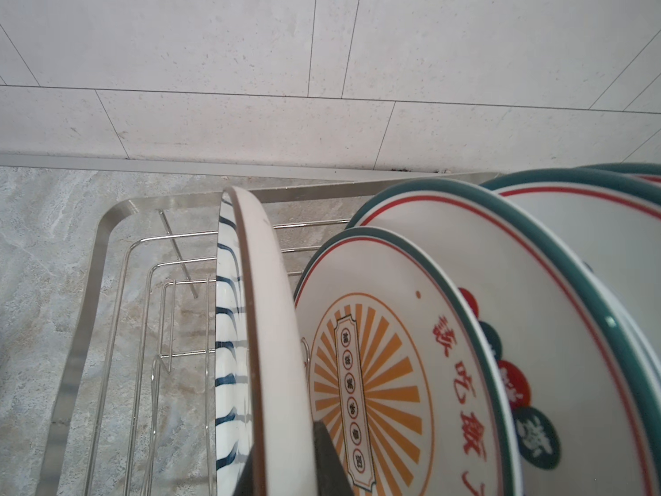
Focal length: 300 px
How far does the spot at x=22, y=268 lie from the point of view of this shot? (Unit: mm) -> 260 mm
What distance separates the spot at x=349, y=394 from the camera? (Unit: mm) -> 177 mm
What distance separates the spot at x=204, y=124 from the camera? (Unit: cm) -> 35.3 cm
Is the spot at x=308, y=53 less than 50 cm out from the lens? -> yes
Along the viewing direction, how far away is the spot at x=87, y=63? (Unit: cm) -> 28.6 cm
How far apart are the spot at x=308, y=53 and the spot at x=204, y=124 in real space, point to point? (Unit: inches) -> 5.7 in
